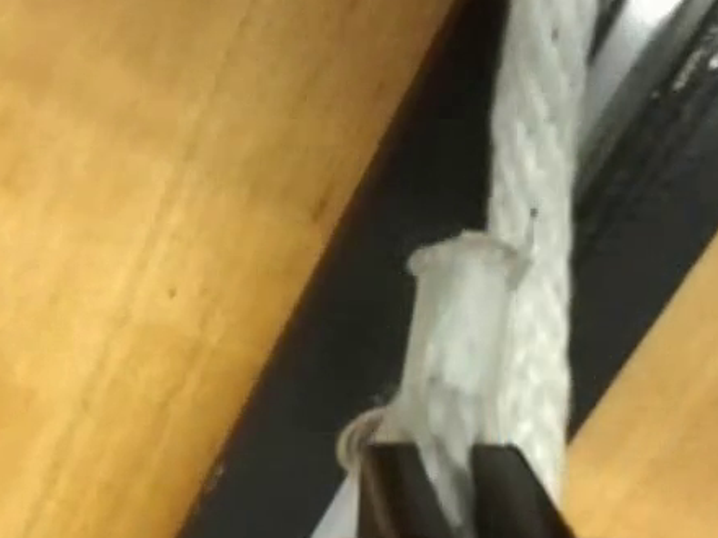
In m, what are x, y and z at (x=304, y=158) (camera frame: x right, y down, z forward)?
(-0.014, -0.028, 0.308)

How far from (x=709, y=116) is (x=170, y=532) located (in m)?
0.198

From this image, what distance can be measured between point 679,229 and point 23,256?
16.8cm

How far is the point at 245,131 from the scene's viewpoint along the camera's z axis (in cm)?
30.6

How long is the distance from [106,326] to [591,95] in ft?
0.491

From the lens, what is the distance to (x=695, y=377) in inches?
13.15

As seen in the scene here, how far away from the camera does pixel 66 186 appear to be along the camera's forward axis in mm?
312

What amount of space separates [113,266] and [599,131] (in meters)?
0.137

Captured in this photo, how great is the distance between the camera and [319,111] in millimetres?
304

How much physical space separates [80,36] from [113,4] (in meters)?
0.012

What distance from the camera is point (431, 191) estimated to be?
0.251m

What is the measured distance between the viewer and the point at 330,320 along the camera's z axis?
0.262 m

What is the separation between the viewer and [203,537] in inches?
11.27

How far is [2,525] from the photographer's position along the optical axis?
13.96 inches

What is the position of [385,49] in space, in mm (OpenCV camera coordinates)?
(6, -52, 298)

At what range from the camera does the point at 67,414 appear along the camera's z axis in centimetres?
33.9

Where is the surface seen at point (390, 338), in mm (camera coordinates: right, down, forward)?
(7, 15, 263)
